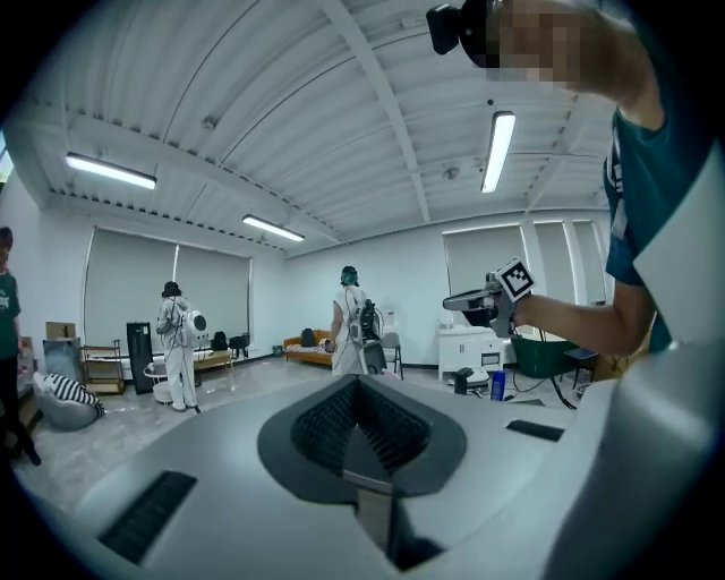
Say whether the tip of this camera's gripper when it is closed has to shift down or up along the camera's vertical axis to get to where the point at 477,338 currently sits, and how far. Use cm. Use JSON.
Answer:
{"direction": "down", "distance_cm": 77.7}

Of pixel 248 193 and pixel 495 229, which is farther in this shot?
pixel 495 229

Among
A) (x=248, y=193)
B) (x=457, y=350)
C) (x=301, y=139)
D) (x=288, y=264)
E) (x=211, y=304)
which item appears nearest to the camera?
(x=301, y=139)

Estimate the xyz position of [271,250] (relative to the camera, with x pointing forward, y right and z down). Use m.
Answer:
(4.773, -2.859, -1.169)

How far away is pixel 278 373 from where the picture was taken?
330.2cm

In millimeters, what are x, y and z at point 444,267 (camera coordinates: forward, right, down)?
(3407, 1685, -449)

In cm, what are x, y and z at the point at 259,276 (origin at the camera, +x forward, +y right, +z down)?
(442.1, -299.3, -34.7)

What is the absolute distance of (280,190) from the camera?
91.24 inches

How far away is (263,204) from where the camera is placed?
88.16 inches

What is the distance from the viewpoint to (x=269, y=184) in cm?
211.3

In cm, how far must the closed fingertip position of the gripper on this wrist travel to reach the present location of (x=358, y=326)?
157.1

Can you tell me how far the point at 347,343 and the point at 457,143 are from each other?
2.72 meters

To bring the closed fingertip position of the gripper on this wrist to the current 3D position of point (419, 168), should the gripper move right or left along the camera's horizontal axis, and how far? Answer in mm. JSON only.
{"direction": "right", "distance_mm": 685}

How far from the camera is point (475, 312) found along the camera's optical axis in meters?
0.36

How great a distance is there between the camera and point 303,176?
6.858 feet

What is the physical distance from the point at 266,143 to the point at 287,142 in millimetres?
241

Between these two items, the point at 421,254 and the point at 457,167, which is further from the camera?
the point at 421,254

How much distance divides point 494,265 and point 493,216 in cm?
107.4

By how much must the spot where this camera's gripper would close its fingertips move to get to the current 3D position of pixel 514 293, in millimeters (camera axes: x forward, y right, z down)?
(160, 284, -44)

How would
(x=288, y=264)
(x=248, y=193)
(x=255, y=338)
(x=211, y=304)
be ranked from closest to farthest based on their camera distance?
1. (x=248, y=193)
2. (x=211, y=304)
3. (x=255, y=338)
4. (x=288, y=264)

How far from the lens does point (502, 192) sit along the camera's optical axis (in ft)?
7.85

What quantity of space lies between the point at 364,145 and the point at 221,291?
14.364 ft

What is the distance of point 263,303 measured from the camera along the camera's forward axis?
4.48m

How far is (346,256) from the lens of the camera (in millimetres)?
4391

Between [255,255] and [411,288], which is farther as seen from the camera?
[255,255]

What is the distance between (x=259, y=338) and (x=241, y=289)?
4.760 ft

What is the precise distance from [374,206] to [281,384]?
379.4 centimetres
